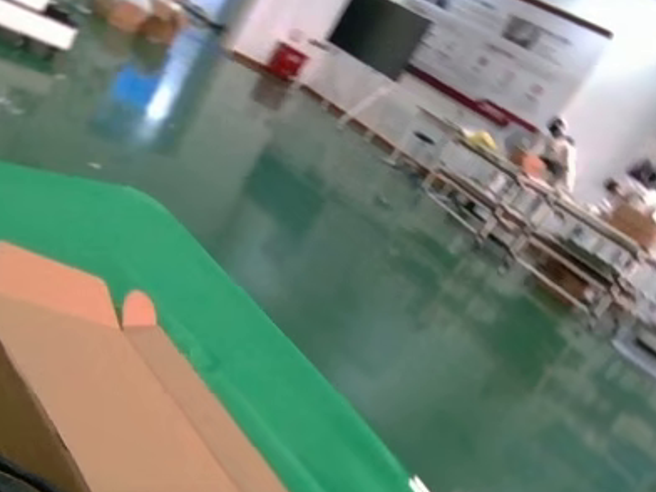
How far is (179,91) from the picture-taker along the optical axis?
490.4cm

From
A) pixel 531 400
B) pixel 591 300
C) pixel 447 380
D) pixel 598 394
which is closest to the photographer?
pixel 447 380

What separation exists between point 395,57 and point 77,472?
6.290m

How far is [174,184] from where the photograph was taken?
321.7 centimetres

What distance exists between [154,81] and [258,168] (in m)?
1.359

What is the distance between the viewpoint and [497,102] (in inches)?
226.50

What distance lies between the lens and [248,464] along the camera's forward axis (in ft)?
1.781

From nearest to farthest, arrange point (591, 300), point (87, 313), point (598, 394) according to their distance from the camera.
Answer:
point (87, 313), point (598, 394), point (591, 300)

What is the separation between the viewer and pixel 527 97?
5603 millimetres

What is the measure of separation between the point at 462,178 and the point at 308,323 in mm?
3241

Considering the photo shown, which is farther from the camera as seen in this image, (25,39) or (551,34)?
(551,34)

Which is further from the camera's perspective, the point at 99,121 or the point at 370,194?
the point at 370,194

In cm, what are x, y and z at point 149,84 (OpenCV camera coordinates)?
(-129.0, -116.6, 469.8)

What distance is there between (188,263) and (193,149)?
3134mm

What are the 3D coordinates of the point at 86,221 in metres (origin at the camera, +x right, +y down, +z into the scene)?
(-0.295, -0.030, 0.785)

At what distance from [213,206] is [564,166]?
2.795 m

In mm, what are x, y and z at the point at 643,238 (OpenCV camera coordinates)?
(2017, -46, 4303)

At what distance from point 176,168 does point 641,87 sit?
3680 mm

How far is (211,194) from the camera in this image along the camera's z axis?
329.4 centimetres

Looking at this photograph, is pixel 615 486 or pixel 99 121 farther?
pixel 99 121

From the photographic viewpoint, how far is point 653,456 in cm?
293.2

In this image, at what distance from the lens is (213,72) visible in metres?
5.883

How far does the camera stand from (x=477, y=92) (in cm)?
589.4
